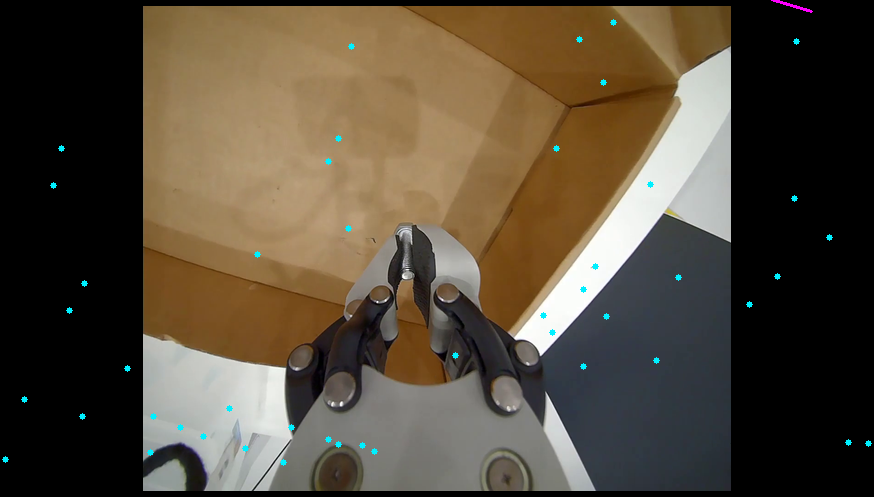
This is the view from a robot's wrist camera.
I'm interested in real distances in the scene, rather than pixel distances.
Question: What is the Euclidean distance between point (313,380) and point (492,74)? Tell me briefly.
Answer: About 16.7 centimetres apart.

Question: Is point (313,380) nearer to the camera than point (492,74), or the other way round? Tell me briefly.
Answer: Point (313,380).

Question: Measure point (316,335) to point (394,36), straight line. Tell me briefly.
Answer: Close to 19.2 centimetres.

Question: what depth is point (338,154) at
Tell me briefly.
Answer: Looks like 13.8 centimetres.

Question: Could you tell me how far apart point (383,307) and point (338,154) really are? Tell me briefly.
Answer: ~10.3 centimetres

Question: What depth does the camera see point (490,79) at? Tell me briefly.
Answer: Around 12.4 centimetres.

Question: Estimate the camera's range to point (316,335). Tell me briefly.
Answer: Roughly 15.6 centimetres from the viewpoint.

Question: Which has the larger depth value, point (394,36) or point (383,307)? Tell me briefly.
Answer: Point (394,36), it's more distant.

